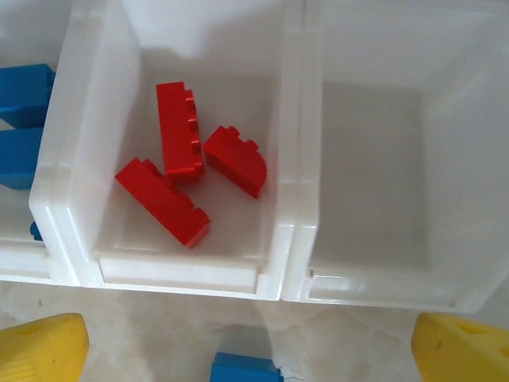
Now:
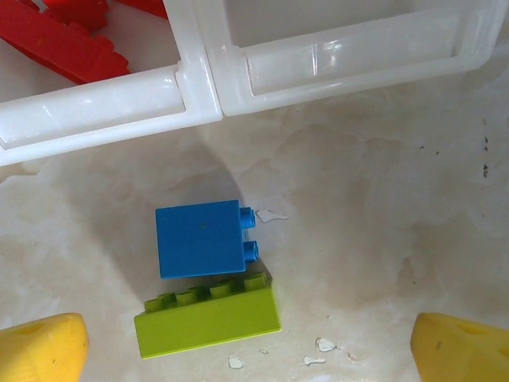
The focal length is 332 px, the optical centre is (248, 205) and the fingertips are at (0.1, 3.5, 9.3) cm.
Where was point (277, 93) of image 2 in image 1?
[324, 299]
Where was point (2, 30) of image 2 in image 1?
[129, 186]
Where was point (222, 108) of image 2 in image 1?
[281, 297]
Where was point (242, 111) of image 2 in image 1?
[295, 301]
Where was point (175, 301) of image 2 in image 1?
out of view
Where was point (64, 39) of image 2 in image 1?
[173, 206]
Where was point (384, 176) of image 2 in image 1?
[383, 364]
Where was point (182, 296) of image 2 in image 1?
out of view
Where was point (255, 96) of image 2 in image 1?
[309, 297]
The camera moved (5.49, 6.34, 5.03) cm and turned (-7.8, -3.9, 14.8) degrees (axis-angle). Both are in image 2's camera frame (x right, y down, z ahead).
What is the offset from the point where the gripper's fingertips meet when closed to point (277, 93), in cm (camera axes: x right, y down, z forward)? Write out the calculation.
Match in image 1: (324, 299)
Lens distortion: small
With the camera's turn undone = (324, 299) rotated by (7.8, 3.9, -14.8) degrees = (362, 229)
Disparity in y = 229 − 93 = 136 px
Pixels from centre = 229 − 205 = 24 px
Depth = (focal length × move down − pixels from centre × move ahead) / disparity = (332 × 6.34 − 24 × 5.03) / 136 = (2104.88 − 120.72) / 136 = 1984.16 / 136 = 14.6 cm
Right of the camera = (x − centre x) × depth / focal length = (277 − 248) × 14.6 / 332 = 1.3 cm
Down from the camera = (y − centre y) × depth / focal length = (93 − 205) × 14.6 / 332 = -4.9 cm
Offset = (right, down, depth) − fingertips = (1.3, -4.9, 14.6) − (0.1, 3.5, 9.3) = (1.2, -8.4, 5.3) cm
Between the fingers? no
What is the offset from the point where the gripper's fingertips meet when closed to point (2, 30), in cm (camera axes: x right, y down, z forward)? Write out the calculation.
Match in image 1: (129, 186)
Lens distortion: small
With the camera's turn undone = (129, 186) rotated by (7.8, 3.9, -14.8) degrees = (146, 170)
Disparity in x = 146 − 2 = 144 px
Pixels from centre = 146 − 248 = -102 px
Depth = (focal length × move right − pixels from centre × move ahead) / disparity = (332 × 5.49 − (-102) × 5.03) / 144 = (1822.68 − (-513.06)) / 144 = 2335.74 / 144 = 16.2 cm
Right of the camera ≈ -12.2 cm
Down from the camera ≈ -8.6 cm
Offset = (right, down, depth) − fingertips = (-12.2, -8.6, 16.2) − (0.1, 3.5, 9.3) = (-12.3, -12.1, 6.9) cm
Between the fingers? no
